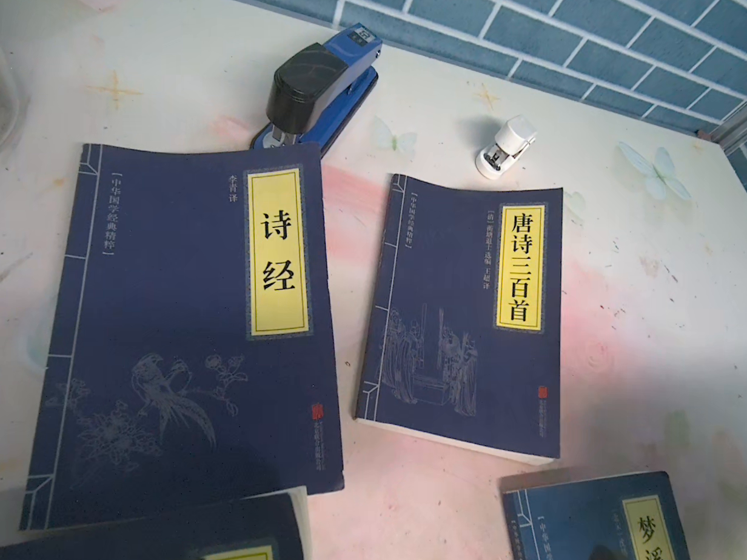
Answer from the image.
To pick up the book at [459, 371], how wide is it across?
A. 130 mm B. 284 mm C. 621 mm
A. 130 mm
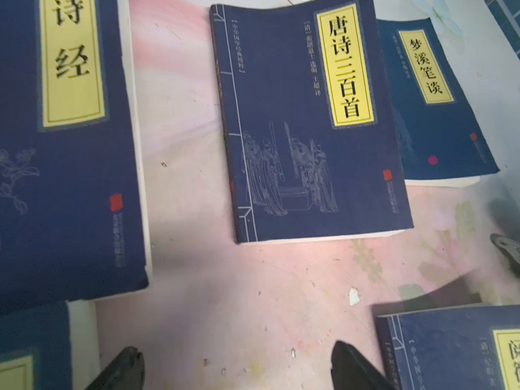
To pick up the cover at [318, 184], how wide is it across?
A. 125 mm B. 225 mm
A. 125 mm
